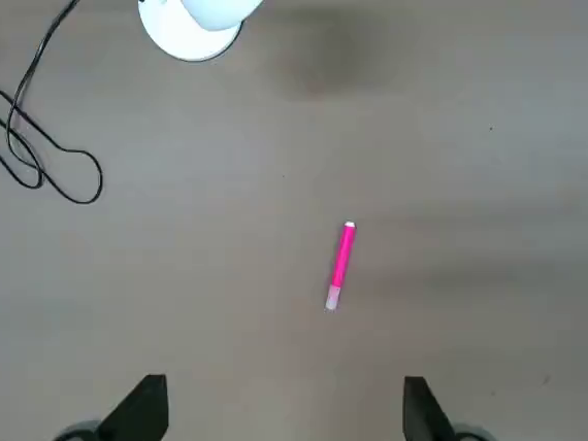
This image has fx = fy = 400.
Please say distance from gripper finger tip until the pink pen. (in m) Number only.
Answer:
0.429
